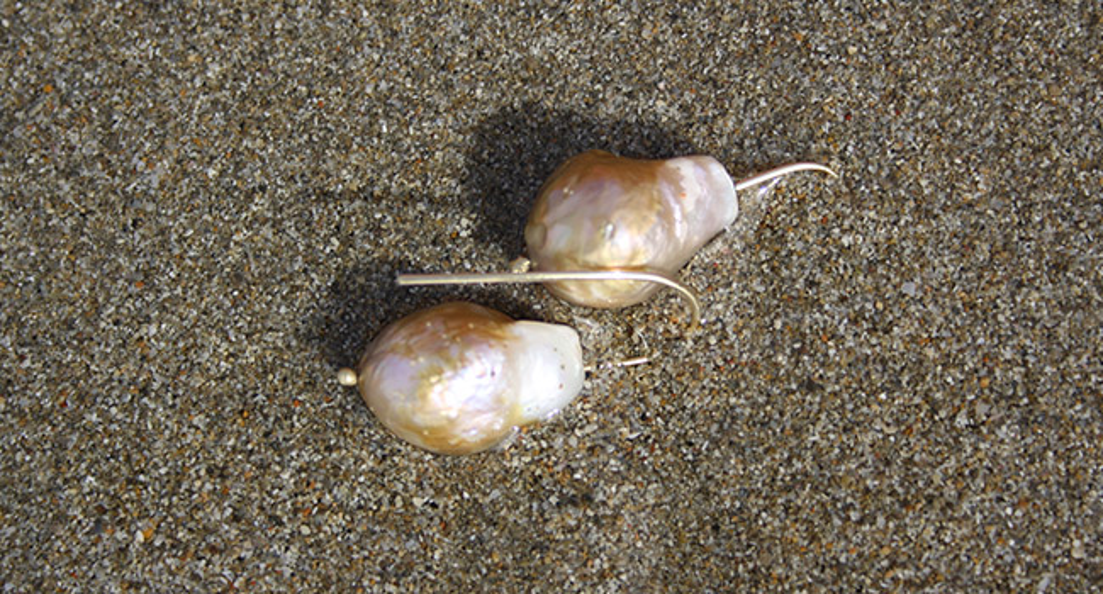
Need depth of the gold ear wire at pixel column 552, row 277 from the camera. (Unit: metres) 0.088
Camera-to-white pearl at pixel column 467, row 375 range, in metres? 0.087
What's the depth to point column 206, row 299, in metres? 0.099
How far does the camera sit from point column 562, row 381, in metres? 0.091
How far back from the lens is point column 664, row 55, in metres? 0.101
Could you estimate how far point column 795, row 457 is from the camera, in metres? 0.095
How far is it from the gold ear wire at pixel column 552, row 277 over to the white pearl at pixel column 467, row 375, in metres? 0.010
